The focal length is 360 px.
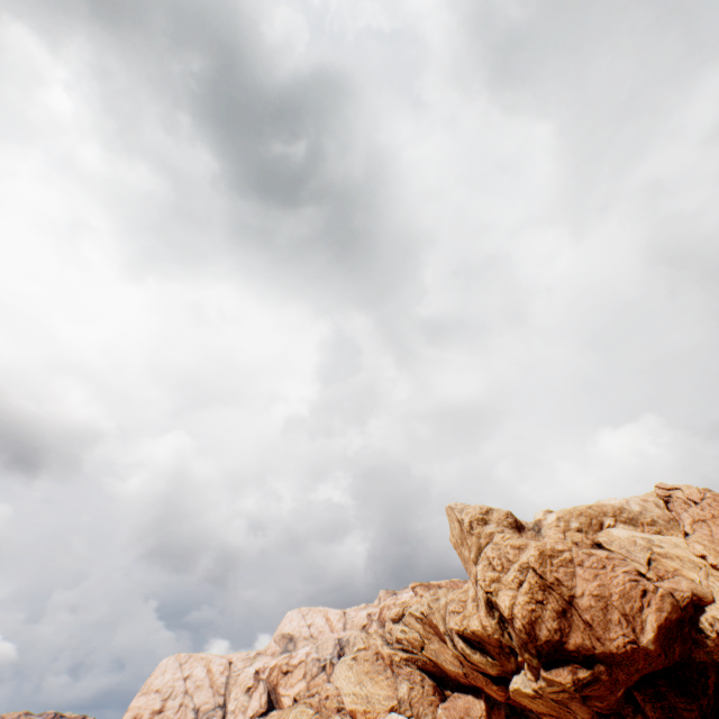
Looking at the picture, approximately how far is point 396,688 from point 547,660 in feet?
163

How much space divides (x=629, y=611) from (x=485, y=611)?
17697mm

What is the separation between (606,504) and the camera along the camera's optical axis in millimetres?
60250

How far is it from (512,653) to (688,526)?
114 ft

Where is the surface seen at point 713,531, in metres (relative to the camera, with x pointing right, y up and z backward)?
(49.24, -23.95, -49.94)

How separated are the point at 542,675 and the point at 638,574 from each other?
1746 cm

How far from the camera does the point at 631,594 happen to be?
4288 centimetres

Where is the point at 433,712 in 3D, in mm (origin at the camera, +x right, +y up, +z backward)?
(14993, -71991, -73250)

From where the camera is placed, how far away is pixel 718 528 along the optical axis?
4975 centimetres

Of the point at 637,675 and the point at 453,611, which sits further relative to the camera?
the point at 453,611

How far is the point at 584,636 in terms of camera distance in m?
42.8

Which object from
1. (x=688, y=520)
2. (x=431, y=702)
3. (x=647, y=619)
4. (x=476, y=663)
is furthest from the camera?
(x=431, y=702)

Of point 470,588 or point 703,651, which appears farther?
point 470,588

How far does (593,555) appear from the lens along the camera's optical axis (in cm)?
4812

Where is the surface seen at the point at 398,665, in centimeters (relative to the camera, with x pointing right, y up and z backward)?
(847, -6690, -7856)

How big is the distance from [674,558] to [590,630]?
56.2 ft

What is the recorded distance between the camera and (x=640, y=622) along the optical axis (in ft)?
135

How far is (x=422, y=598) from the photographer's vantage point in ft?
258

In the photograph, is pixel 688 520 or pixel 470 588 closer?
pixel 688 520

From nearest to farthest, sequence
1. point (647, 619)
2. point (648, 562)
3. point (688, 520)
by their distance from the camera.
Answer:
point (647, 619)
point (648, 562)
point (688, 520)

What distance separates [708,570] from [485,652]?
37139mm

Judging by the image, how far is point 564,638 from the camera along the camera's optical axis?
4331cm

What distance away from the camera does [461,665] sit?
70.7 meters
